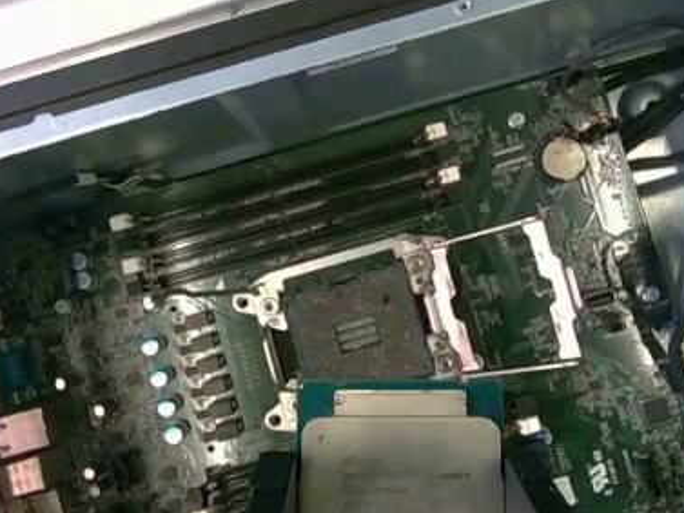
- What is the distance between the camera and point [58, 323]? [mm]
- ~341 mm
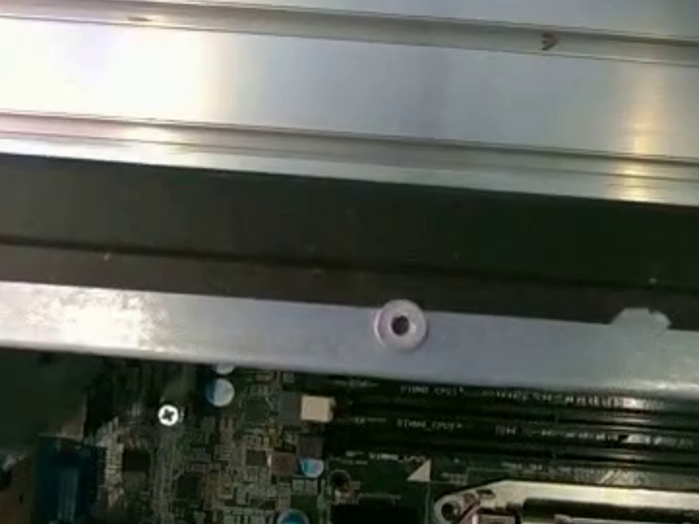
- What is the distance between the camera and point [248, 99]? [mm]
- ~247 mm
